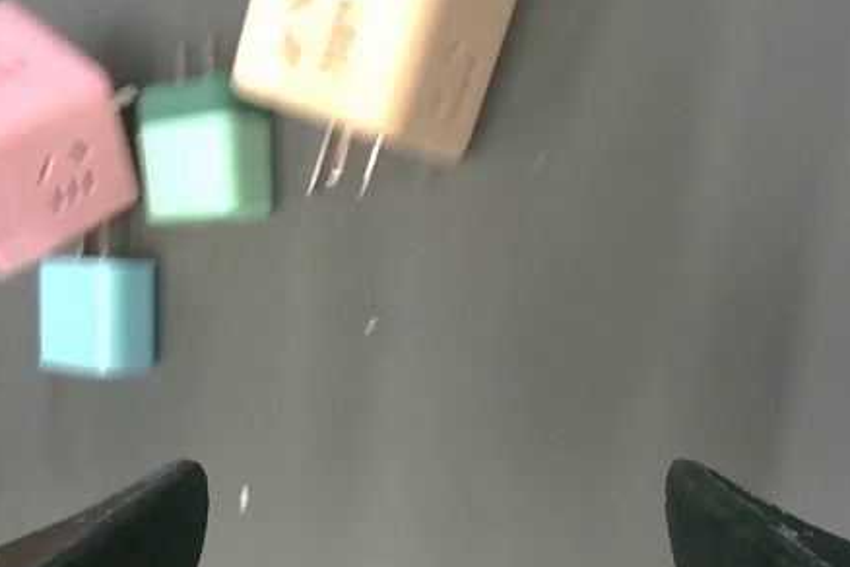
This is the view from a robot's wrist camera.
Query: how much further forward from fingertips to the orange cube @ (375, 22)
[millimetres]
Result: Roughly 113 mm
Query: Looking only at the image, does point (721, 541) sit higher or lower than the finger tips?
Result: Lower
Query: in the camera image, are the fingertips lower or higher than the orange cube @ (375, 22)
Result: Lower
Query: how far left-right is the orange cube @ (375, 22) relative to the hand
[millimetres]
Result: 17 mm left
